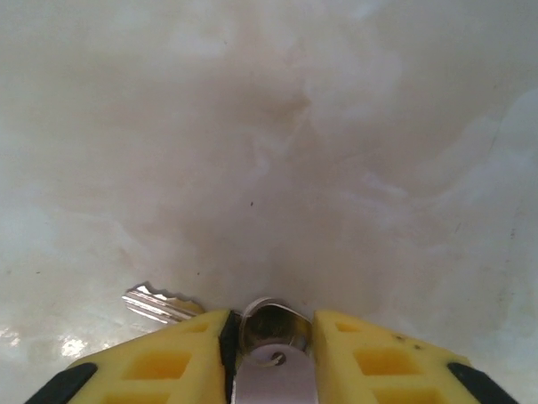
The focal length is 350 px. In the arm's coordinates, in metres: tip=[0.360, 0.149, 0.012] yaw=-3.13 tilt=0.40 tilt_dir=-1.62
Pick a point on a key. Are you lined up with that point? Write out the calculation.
Key: pixel (157, 303)
Spot straight below the gripper: (273, 326)
Gap right in the picture: about -0.031 m
Gap up in the picture: about 0.005 m
Picture right, in the arm's axes = (cos(yaw), sin(yaw)) = (cos(-3.13), sin(-3.13)) = (-1.000, -0.012)
Picture up, in the arm's axes = (-sin(yaw), cos(yaw)) = (0.012, -1.000)
Move = gap right * picture right + gap up * picture up = -0.031 * (-1.000, -0.012) + 0.005 * (0.012, -1.000) = (0.031, -0.005) m
New position = tip + move = (0.360, 0.149) + (0.031, -0.005) = (0.391, 0.144) m
Distance to move = sqrt(0.031^2 + (-0.005)^2) = 0.031 m
Lined up (within 0.02 m)? 0.031 >= 0.02, so no
